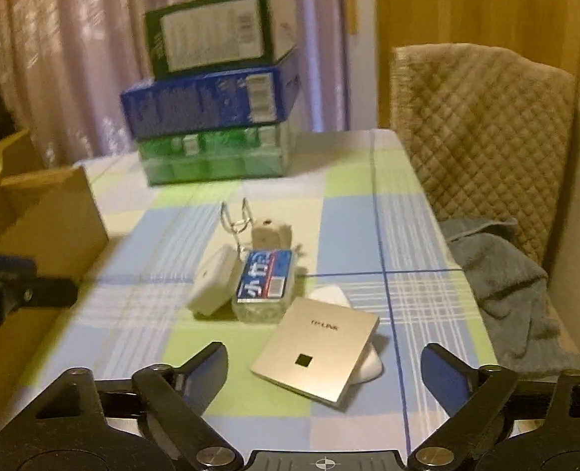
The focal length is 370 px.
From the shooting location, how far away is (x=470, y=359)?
28.9 centimetres

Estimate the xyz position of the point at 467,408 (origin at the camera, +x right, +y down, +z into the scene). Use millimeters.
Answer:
(37, 36, 67)

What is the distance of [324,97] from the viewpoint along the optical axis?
1556 millimetres

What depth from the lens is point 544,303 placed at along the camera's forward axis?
0.621m

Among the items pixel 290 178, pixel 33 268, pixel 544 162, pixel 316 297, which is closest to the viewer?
pixel 33 268

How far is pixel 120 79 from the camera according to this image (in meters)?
1.518

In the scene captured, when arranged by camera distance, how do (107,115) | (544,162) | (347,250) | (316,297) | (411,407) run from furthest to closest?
(107,115) → (544,162) → (347,250) → (316,297) → (411,407)

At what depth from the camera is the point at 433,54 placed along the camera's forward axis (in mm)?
622

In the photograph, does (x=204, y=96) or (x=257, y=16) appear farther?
(x=204, y=96)

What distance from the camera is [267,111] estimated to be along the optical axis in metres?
0.556

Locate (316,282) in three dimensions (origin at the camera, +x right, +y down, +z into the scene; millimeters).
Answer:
(29, 51, 403)

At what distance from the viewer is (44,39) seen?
4.512 feet

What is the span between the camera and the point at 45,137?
1683 millimetres

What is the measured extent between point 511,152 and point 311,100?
1.051 m

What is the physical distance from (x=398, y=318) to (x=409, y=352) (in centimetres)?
4.3

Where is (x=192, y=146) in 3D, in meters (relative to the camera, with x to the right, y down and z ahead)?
(-0.165, -0.150, 0.605)

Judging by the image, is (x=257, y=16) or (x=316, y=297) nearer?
(x=316, y=297)

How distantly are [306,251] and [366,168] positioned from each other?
241 millimetres

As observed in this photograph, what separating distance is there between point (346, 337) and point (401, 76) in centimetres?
54.4

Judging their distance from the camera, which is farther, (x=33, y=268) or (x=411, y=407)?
(x=411, y=407)

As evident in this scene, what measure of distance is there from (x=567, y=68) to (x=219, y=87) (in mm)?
757

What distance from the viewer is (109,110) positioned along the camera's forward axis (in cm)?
160.8

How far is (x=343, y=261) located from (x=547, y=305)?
0.544 meters
